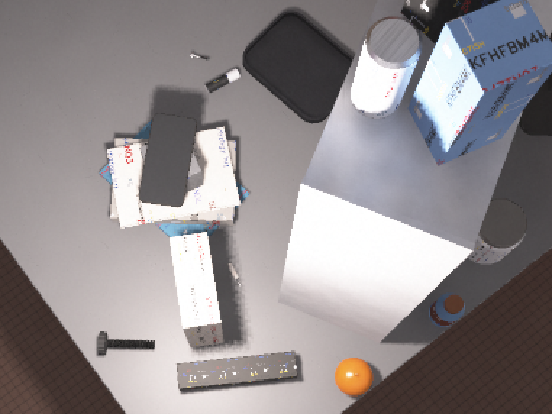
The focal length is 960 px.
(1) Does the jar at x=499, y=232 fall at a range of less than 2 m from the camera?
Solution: yes
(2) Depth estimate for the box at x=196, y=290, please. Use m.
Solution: Estimated at 1.43 m.
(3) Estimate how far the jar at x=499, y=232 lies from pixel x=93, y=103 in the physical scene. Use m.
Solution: roughly 0.75 m
